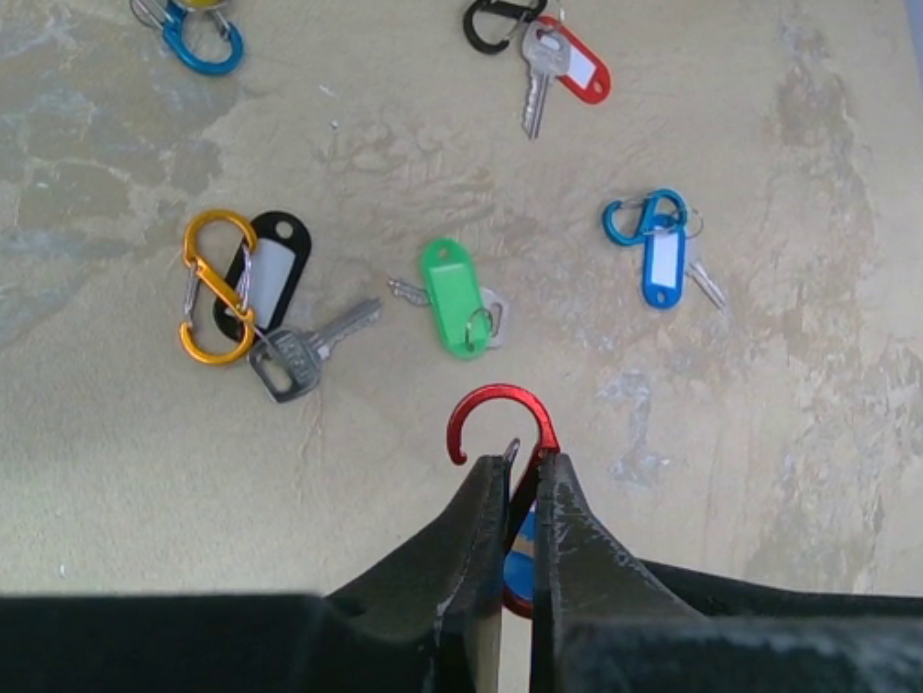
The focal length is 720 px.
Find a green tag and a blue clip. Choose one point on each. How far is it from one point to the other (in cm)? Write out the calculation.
Green tag: at (449, 272), depth ≈ 28.4 cm
Blue clip: at (173, 15), depth ≈ 23.0 cm
Difference in the image plane ≈ 11.3 cm
Depth difference = 28.4 - 23.0 = 5.4 cm
Straight-line distance = sqrt(difference in the image plane^2 + depth difference^2) = sqrt(11.3^2 + 5.4^2) = 12.5 cm
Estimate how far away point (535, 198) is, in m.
0.32
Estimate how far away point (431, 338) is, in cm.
28.2
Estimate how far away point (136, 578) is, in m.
0.22
